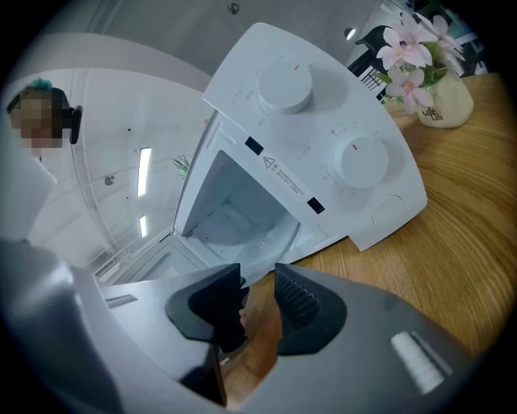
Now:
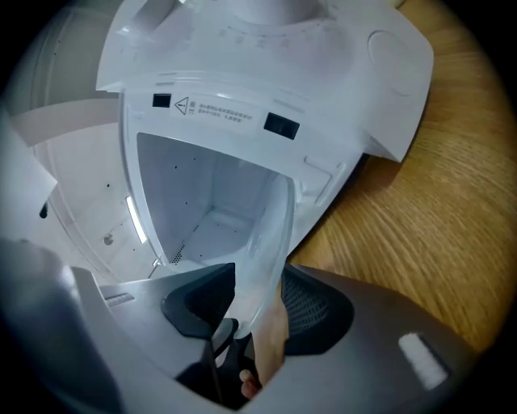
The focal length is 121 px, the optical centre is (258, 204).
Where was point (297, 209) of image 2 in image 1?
[301, 244]
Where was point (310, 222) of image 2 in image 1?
[304, 254]
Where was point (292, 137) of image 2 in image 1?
[318, 213]
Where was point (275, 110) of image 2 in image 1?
[317, 198]
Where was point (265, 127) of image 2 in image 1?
[307, 202]
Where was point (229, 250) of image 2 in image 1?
[230, 242]
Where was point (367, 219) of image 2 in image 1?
[334, 266]
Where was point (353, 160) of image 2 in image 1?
[342, 235]
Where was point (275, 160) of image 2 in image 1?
[303, 218]
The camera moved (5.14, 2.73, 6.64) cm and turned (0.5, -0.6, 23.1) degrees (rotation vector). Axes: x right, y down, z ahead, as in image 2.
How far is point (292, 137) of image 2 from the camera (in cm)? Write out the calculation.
Same point in image 1: (318, 213)
Lens distortion: too large to triangulate
Depth by eye ≈ 7.6 cm
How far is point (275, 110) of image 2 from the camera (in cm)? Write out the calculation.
Same point in image 1: (317, 198)
Lens distortion: too large to triangulate
Depth by eye ≈ 6.7 cm
